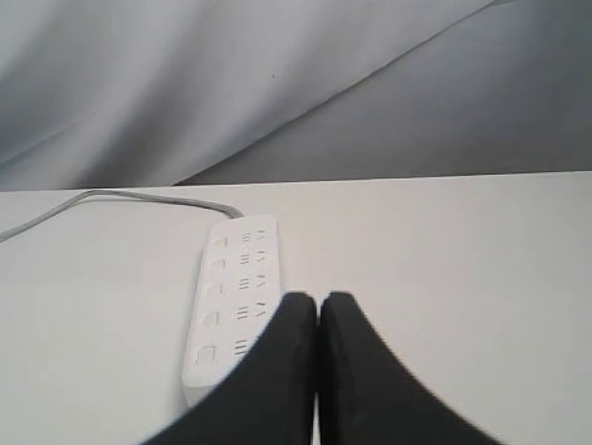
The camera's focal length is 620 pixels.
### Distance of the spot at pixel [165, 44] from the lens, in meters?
1.023 m

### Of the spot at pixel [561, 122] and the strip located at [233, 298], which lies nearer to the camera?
The strip located at [233, 298]

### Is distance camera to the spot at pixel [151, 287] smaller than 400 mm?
Nope

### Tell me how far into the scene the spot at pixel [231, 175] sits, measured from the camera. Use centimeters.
113.0 cm

